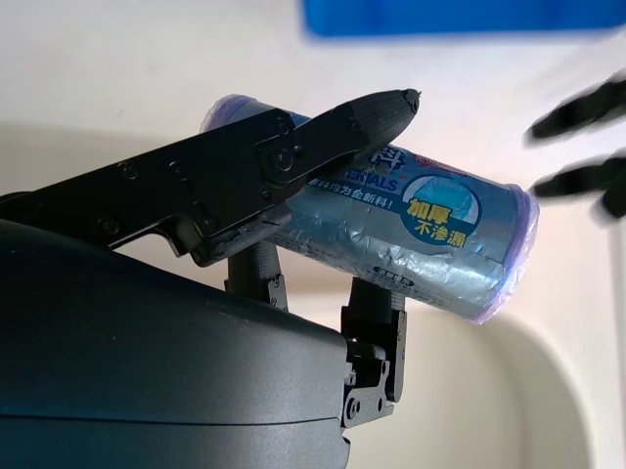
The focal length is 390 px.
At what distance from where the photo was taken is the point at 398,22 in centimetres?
20.8

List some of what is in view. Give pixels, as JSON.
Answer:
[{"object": "grey-blue roll", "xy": [411, 230]}]
